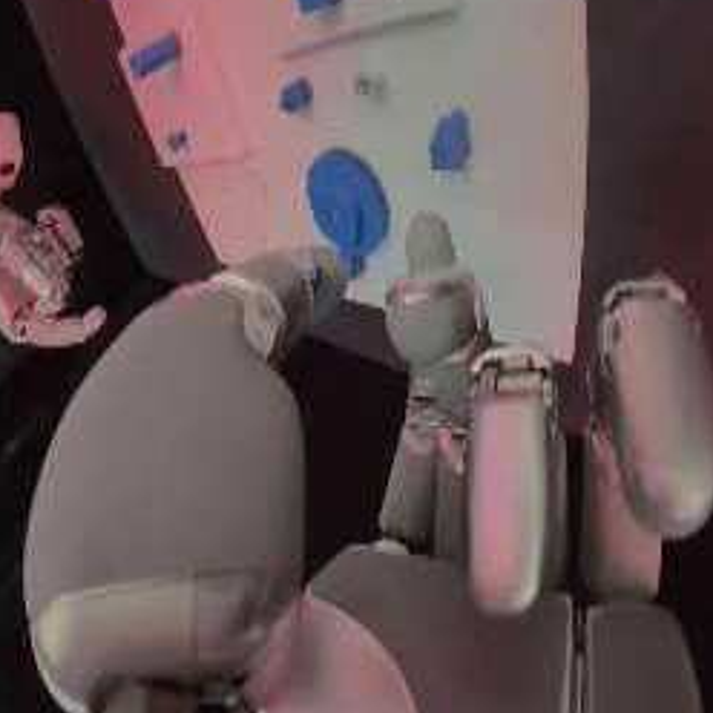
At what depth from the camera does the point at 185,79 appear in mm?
264

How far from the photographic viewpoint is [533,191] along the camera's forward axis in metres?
0.173

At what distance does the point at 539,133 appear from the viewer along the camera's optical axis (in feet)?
0.502

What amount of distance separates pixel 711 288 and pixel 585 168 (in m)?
0.081

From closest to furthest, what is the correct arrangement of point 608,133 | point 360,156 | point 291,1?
point 608,133 < point 291,1 < point 360,156

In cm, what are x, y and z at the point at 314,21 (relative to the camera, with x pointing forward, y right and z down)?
(17.4, -2.2, -14.0)

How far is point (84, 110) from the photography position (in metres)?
0.449

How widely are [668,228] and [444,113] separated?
11.7cm

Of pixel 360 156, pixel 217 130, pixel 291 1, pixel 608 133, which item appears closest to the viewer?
pixel 608 133

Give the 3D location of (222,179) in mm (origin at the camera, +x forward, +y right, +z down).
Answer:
(333, -124, -129)

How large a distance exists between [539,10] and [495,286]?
0.424 feet

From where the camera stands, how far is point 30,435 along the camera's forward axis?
94.5 centimetres

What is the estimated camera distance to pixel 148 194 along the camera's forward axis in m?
0.475

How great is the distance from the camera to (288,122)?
0.240 m

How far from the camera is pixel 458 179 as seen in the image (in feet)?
0.643

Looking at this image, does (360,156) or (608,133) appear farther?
(360,156)

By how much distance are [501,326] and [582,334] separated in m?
0.052

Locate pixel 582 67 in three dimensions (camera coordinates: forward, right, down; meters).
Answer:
(0.124, 0.091, -0.092)

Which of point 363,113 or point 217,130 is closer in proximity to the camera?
point 363,113

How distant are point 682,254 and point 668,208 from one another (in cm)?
2.1

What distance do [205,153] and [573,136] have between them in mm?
292

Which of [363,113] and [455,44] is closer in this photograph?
[455,44]

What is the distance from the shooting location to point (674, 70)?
3.99 inches
